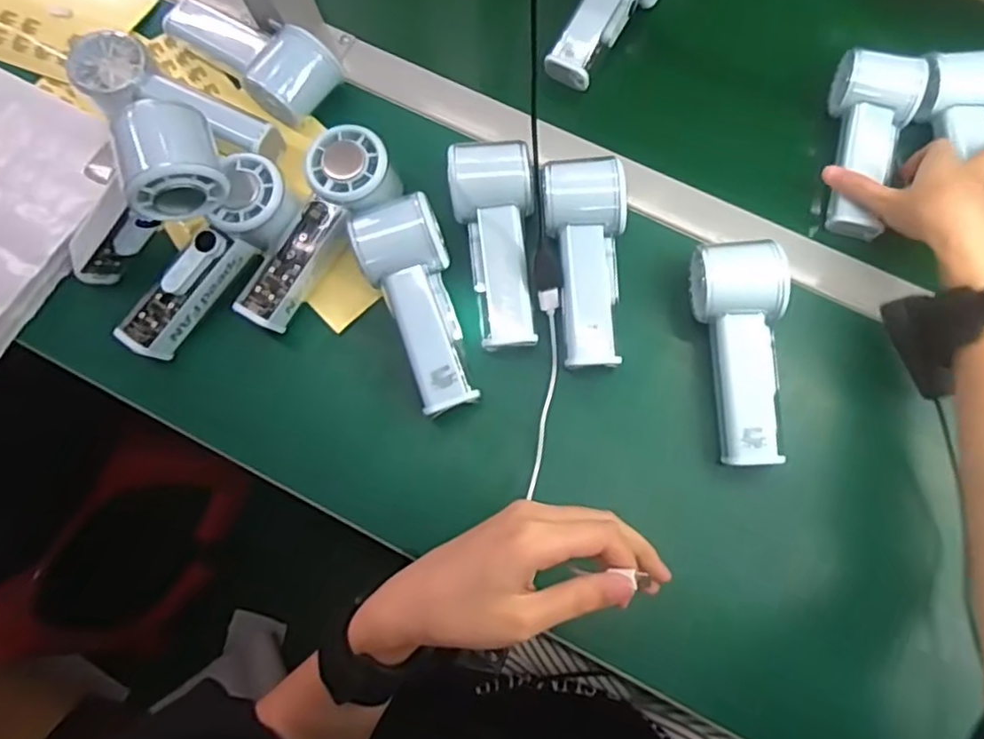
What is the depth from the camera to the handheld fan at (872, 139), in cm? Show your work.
Opposite edges: (890, 54), (832, 233)
Actual size across the view ≈ 15.1 cm
Apparent size = √((890 - 832)² + (233 - 54)²) = 188 px
Focal length ≈ 630 px
Depth = focal length · actual size / apparent size = 630 · 15.1 / 188 = 50.6 cm
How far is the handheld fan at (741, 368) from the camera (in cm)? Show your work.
Opposite edges: (739, 242), (739, 467)
Actual size across the view ≈ 15.7 cm
Apparent size = 467 - 242 = 225 px
Depth = focal length · actual size / apparent size = 630 · 15.7 / 225 = 44.0 cm
